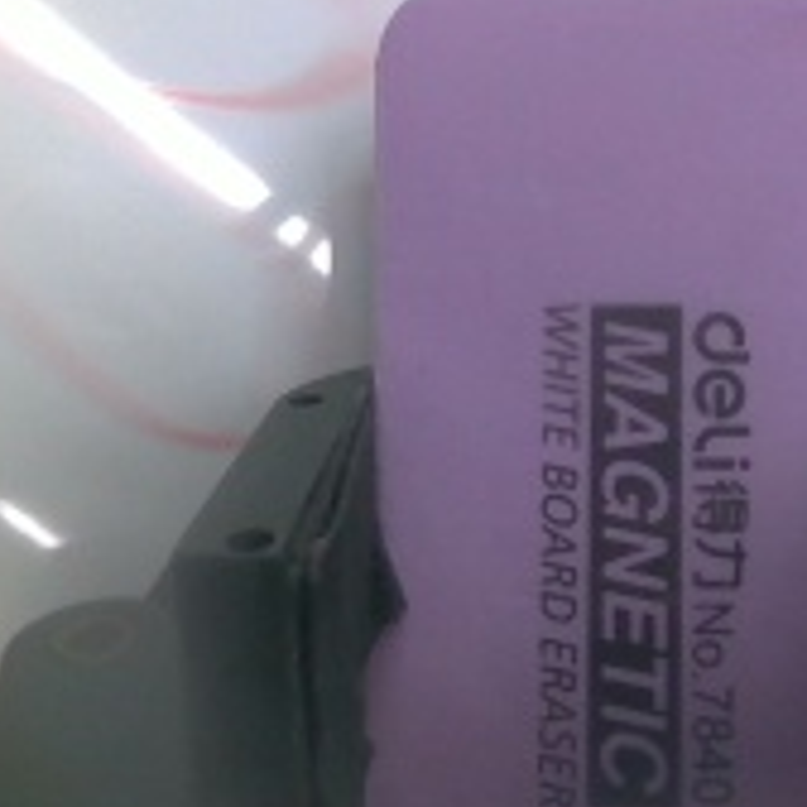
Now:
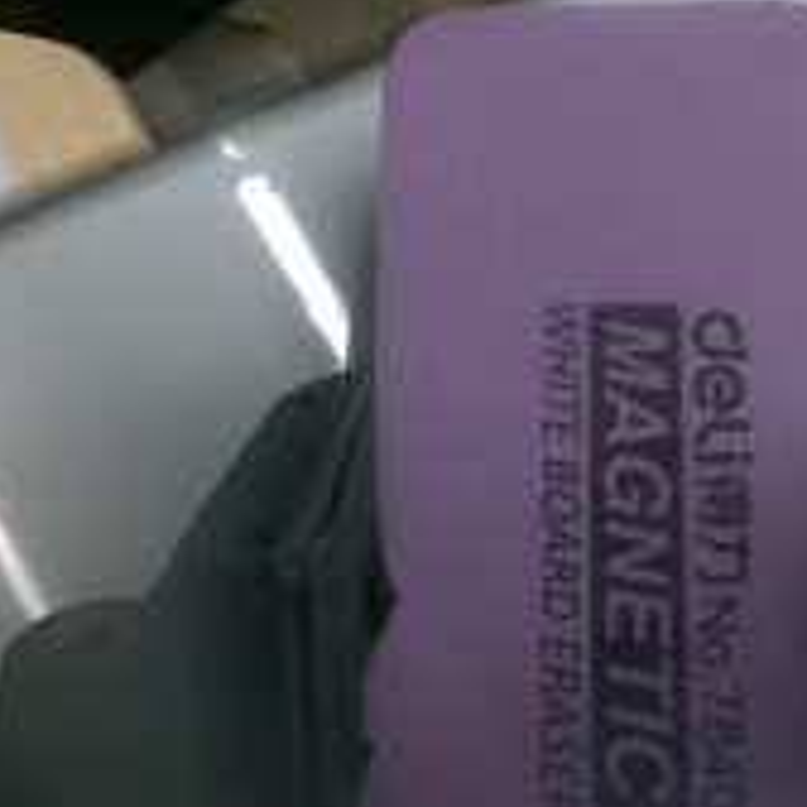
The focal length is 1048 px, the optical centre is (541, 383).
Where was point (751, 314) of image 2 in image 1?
moved
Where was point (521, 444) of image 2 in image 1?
moved
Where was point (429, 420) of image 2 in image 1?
moved
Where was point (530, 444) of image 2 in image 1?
moved
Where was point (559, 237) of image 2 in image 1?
moved
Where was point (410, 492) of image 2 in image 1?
moved
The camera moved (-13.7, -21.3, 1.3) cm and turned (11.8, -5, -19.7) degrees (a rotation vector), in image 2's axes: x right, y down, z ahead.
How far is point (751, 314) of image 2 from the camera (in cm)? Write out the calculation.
Same point in image 1: it moved, so can't triangulate
Estimated depth ≈ 8.7 cm
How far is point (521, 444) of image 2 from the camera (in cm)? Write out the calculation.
Same point in image 1: it moved, so can't triangulate
Estimated depth ≈ 8.6 cm
